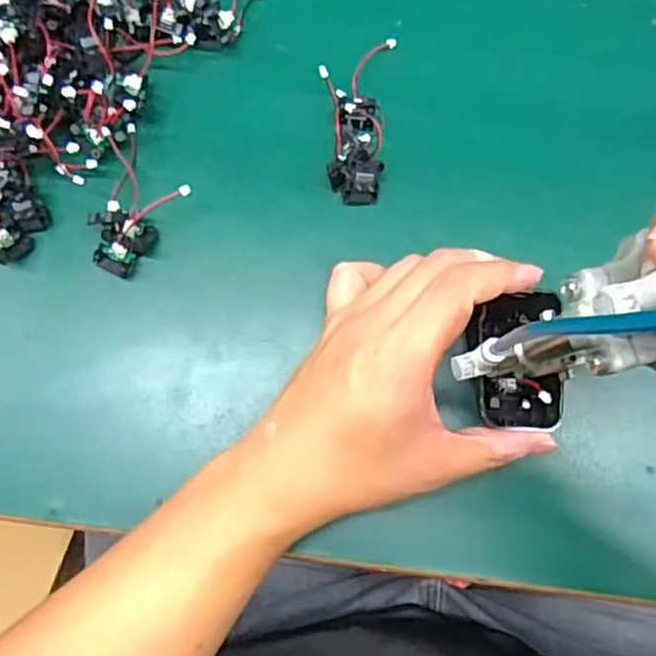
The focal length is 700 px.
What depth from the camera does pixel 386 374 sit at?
0.988 feet

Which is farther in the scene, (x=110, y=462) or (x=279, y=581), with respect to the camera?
(x=279, y=581)

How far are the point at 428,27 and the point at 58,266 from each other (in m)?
0.249

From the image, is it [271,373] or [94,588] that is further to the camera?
[271,373]

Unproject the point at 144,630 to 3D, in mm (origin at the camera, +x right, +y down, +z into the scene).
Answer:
(-79, 130, 303)

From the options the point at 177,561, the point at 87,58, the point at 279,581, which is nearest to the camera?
the point at 177,561

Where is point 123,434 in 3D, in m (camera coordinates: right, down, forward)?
(-0.108, 0.057, 0.375)

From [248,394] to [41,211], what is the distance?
151 mm

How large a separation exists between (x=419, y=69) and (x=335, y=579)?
352 millimetres

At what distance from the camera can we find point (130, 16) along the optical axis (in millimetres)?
391

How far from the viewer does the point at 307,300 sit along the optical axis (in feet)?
1.263

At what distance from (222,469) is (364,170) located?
6.85 inches

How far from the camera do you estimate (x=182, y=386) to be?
38.0cm

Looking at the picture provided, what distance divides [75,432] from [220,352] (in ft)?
0.282

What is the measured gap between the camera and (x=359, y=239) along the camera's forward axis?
0.387 metres

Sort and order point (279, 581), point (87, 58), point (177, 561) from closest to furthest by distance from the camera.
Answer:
point (177, 561) → point (87, 58) → point (279, 581)

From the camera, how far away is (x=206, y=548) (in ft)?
1.024

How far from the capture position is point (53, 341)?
38.5cm

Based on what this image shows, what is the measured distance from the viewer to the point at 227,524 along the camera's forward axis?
31.4 cm

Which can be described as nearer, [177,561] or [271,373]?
[177,561]

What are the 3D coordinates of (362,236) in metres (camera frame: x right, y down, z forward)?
(0.020, -0.051, 0.388)

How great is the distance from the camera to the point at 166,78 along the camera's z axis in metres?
0.399

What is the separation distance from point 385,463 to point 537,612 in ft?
0.847
